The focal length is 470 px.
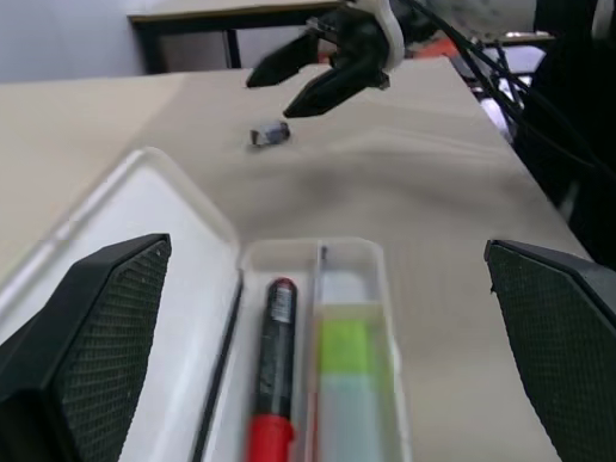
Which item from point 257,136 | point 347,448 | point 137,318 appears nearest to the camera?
point 137,318

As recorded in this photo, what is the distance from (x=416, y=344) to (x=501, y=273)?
0.507 feet

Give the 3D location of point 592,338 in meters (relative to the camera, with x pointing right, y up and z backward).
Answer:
(0.041, -0.016, -0.068)

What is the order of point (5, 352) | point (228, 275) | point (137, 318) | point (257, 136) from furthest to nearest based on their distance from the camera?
point (257, 136)
point (228, 275)
point (137, 318)
point (5, 352)

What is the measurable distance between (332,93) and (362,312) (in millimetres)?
171

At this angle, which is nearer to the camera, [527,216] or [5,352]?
[5,352]

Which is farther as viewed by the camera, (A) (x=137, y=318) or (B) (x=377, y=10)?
(B) (x=377, y=10)

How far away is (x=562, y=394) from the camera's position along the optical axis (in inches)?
2.95

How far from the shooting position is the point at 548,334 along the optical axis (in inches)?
3.12

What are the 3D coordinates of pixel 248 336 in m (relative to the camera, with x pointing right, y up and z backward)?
(-0.032, -0.057, -0.254)

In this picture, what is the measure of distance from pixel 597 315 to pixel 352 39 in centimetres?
31.9

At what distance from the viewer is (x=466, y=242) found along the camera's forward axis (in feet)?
1.032

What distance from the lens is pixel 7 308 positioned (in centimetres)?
17.3

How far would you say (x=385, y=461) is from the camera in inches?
7.54

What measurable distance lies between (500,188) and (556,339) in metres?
0.318

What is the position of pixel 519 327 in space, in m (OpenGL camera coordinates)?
(0.040, -0.018, -0.090)

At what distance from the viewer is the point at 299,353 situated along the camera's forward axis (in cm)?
24.6

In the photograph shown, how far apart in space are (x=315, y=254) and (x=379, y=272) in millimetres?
44

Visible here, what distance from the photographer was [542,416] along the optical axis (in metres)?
0.081

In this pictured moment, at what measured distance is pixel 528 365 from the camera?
3.37 inches

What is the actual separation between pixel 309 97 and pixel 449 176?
0.136 meters

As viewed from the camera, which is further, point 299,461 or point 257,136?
point 257,136

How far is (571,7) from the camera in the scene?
0.314 meters
